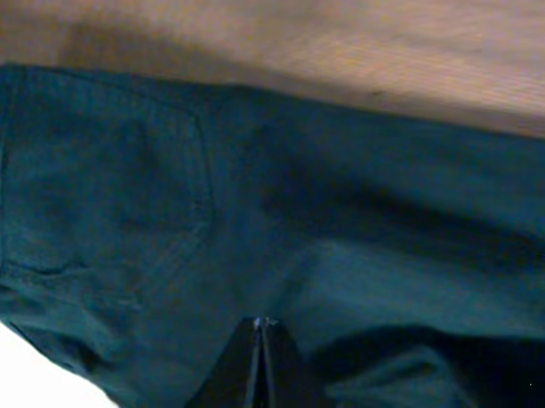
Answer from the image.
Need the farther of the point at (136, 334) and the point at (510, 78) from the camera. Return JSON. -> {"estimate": "point at (136, 334)"}
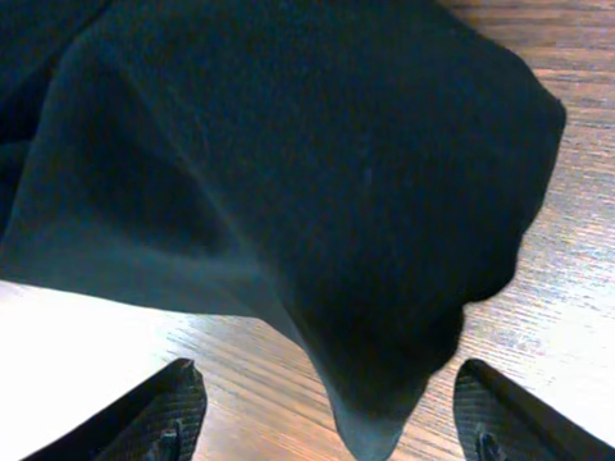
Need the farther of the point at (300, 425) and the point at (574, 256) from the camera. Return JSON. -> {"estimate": "point at (300, 425)"}
